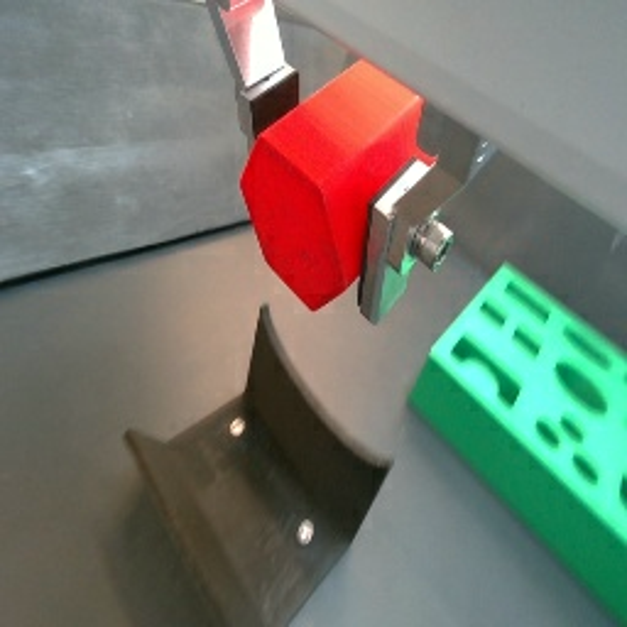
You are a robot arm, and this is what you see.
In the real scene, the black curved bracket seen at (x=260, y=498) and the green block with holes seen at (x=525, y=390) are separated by 24.8 centimetres, point to point.
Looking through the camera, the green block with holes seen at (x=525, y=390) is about 34.5 centimetres away.
